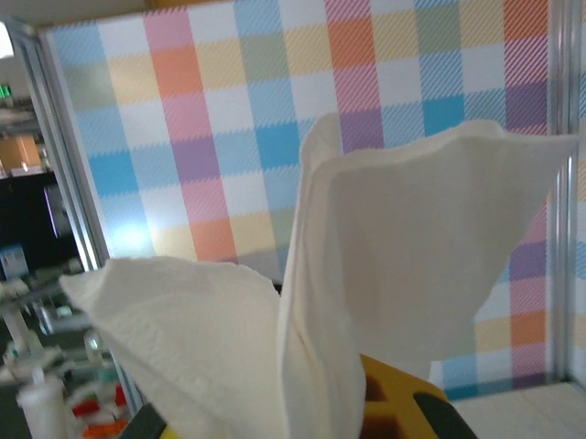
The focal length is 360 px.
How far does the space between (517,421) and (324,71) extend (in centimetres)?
83.6

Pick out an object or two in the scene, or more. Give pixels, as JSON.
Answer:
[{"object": "napkin", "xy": [385, 248]}]

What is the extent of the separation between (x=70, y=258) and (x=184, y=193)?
36.9 centimetres

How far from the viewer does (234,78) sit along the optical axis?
712mm

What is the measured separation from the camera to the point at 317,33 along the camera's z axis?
27.56 inches

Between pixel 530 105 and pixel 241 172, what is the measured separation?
0.62 metres

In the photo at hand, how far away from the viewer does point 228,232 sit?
786 mm

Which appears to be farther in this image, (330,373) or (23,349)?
(23,349)

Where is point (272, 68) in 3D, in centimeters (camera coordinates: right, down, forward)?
(-3.2, -30.3, 71.1)

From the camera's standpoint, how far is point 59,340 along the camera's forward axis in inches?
52.60

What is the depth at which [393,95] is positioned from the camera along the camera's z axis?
733 mm

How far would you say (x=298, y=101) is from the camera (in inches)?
28.64

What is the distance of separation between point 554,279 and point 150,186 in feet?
3.07

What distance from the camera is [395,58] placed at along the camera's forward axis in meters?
0.72

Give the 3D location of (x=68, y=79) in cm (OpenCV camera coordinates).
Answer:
(-43.4, -27.9, 70.0)

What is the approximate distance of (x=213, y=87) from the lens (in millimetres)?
713

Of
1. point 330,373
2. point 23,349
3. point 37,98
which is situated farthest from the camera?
point 23,349

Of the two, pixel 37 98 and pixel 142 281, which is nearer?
pixel 142 281
